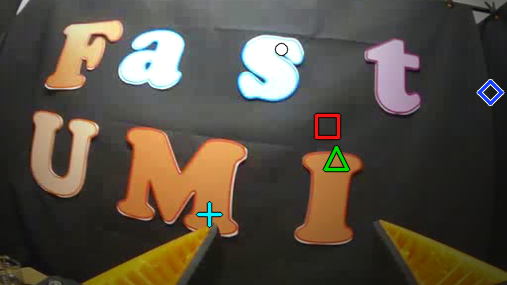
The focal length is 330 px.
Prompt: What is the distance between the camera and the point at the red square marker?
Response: 84.1 cm

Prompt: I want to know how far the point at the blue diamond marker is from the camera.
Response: 83.7 cm

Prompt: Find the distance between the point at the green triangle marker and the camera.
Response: 83.0 cm

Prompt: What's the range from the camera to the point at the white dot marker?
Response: 89.5 cm

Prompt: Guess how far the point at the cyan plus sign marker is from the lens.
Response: 82.4 cm

